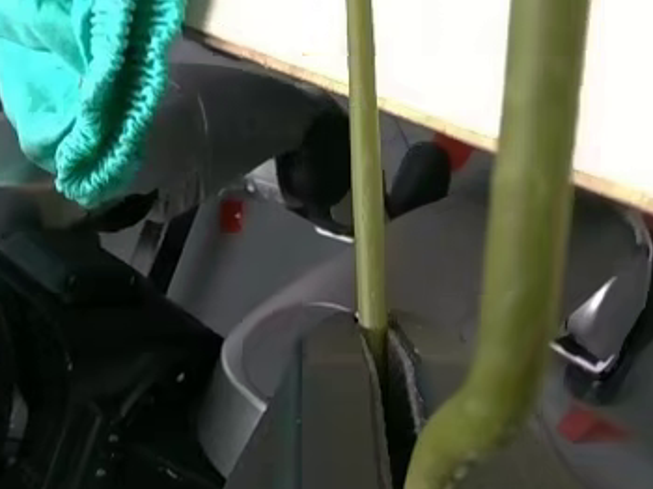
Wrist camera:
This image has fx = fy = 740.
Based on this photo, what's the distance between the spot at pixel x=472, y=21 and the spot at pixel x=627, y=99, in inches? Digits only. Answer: 1.4
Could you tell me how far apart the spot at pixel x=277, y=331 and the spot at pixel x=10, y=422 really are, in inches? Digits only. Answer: 4.3
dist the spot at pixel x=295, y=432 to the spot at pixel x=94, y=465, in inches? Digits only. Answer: 9.2
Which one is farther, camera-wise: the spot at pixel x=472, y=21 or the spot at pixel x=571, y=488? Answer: spot at pixel x=472, y=21
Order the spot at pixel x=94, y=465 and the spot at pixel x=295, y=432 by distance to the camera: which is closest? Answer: spot at pixel x=295, y=432
